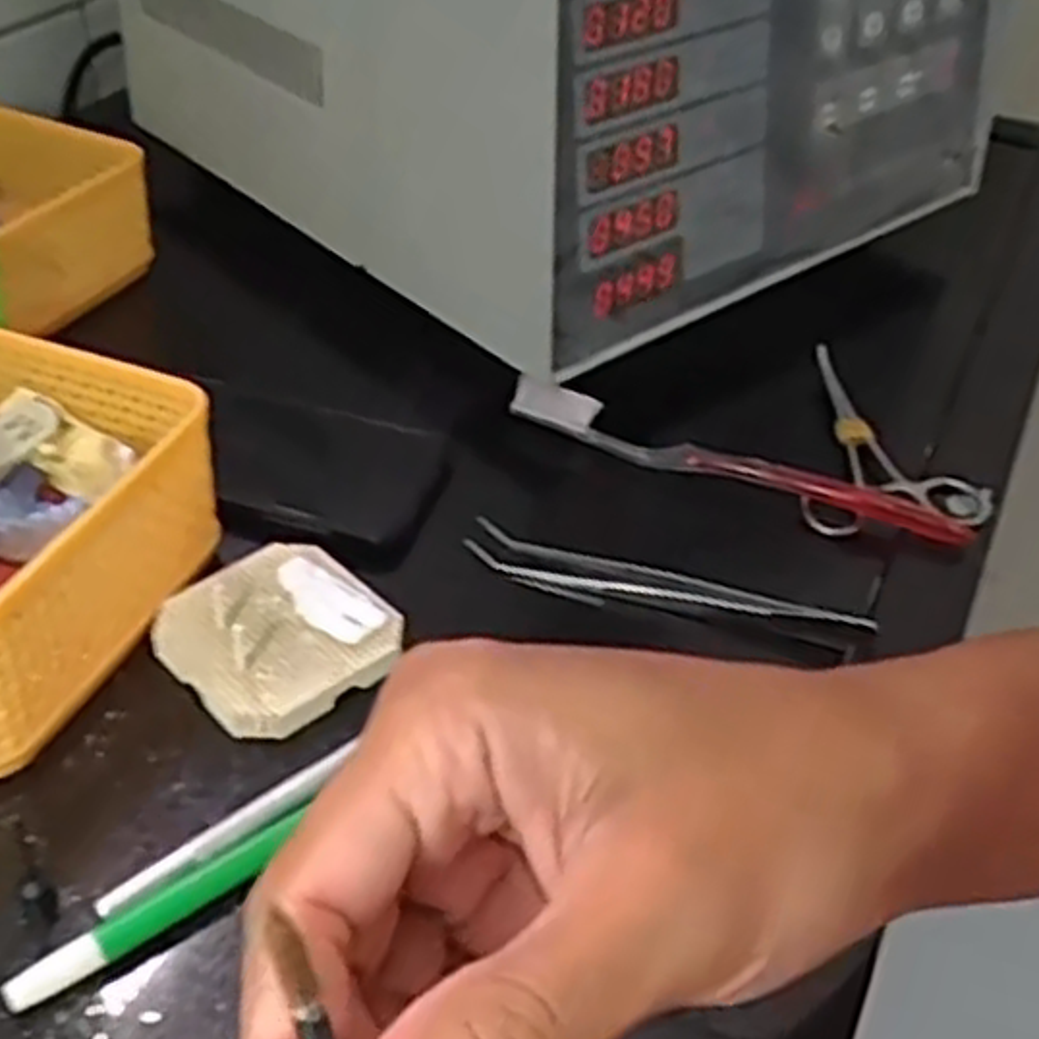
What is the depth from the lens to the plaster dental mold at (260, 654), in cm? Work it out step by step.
Edges: (202, 707), (382, 598)
Actual span parallel to the image plane: about 6.8 cm
Span in pixels = sqrt((382 - 202)^2 + (707 - 598)^2) = 210 px
Focal length: about 1240 px
Distance from the camera = focal length * actual span / span in pixels = 1240 * 6.8 / 210 = 40.2 cm
